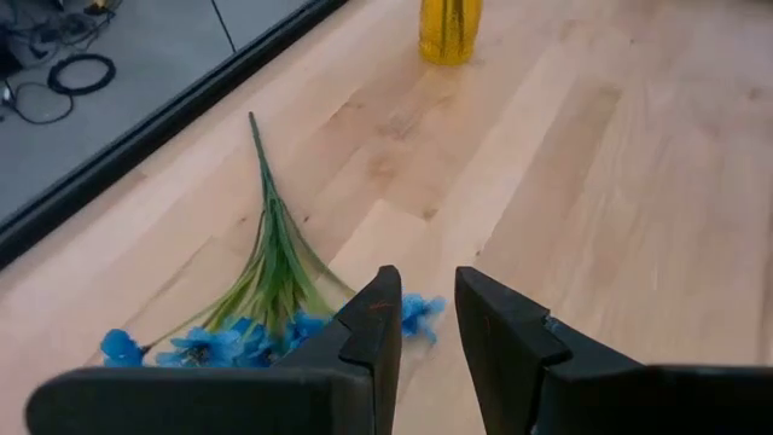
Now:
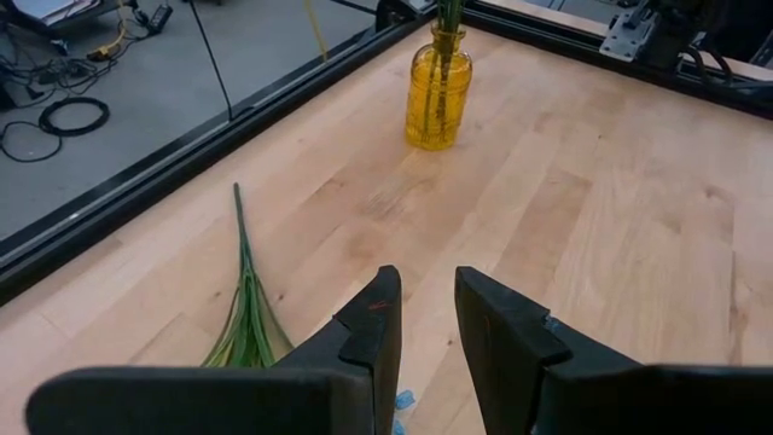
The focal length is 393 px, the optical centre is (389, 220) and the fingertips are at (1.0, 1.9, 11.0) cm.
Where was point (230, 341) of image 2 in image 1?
[260, 259]
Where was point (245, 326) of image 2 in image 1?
[274, 246]
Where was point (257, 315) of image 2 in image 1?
[286, 238]
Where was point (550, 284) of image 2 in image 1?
[579, 194]
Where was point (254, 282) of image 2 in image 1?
[279, 205]
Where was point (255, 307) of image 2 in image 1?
[282, 231]
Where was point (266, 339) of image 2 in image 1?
[296, 257]
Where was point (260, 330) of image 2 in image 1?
[289, 248]
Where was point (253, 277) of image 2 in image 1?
[277, 200]
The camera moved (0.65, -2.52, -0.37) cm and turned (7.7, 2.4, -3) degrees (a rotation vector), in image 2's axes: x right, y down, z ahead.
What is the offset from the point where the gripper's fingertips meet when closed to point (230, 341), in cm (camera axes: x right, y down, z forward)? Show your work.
Same point in image 1: (260, 259)
Lens distortion: small
Corrected for the turn = (260, 259) rotated by (-7.7, -2.4, 3) degrees = (235, 307)
Disparity in y = 307 − 341 = -34 px
Pixels from centre = 307 − 220 = 87 px
Depth = (focal length × move down − pixels from centre × move ahead) / disparity = (393 × (-2.52) − 87 × (-0.37)) / (-34) = (-990.36 − (-32.19)) / (-34) = -958.17 / (-34) = 28.2 cm
Right of the camera ≈ -11.6 cm
Down from the camera ≈ 8.7 cm
Offset = (right, down, depth) − fingertips = (-11.6, 8.7, 28.2) − (1.0, 1.9, 11.0) = (-12.6, 6.8, 17.2) cm
Between the fingers? no
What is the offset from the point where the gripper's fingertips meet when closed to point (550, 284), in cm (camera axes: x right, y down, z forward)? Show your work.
Same point in image 1: (579, 194)
Lens distortion: small
Corrected for the turn = (579, 194) rotated by (-7.7, -2.4, 3) degrees = (559, 256)
Disparity in y = 256 − 284 = -28 px
Pixels from centre = 256 − 220 = 36 px
Depth = (focal length × move down − pixels from centre × move ahead) / disparity = (393 × (-2.52) − 36 × (-0.37)) / (-28) = (-990.36 − (-13.32)) / (-28) = -977.04 / (-28) = 34.9 cm
Right of the camera = (x − centre x) × depth / focal length = (550 − 389) × 34.9 / 393 = 14.3 cm
Down from the camera = (y − centre y) × depth / focal length = (284 − 220) × 34.9 / 393 = 5.7 cm
Offset = (right, down, depth) − fingertips = (14.3, 5.7, 34.9) − (1.0, 1.9, 11.0) = (13.3, 3.8, 23.9) cm
Between the fingers? no
